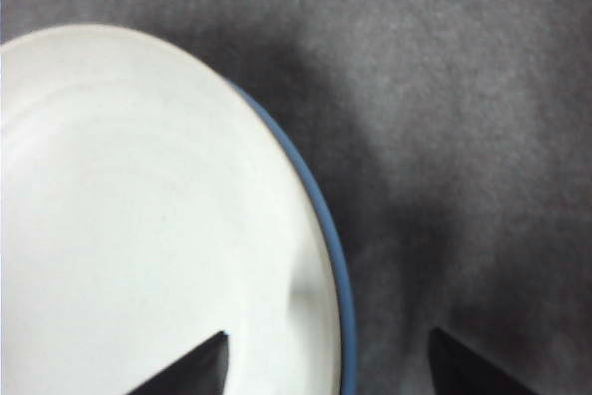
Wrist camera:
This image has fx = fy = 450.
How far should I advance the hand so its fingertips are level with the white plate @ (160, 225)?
Approximately 5.3 centimeters.

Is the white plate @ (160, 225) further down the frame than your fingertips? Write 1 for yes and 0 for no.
0.

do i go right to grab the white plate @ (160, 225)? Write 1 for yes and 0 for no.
0

